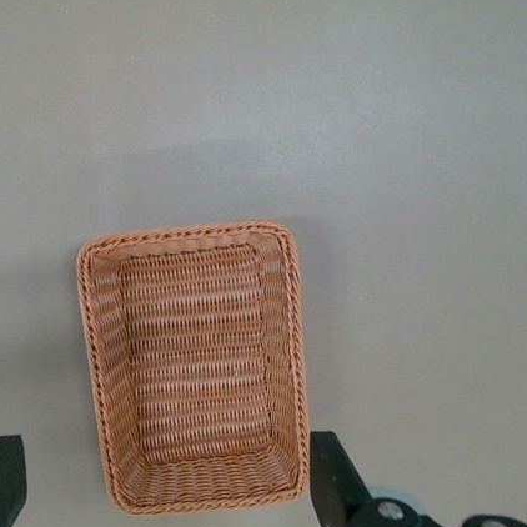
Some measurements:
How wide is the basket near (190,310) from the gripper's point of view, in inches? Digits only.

9.3

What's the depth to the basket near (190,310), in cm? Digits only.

59.3

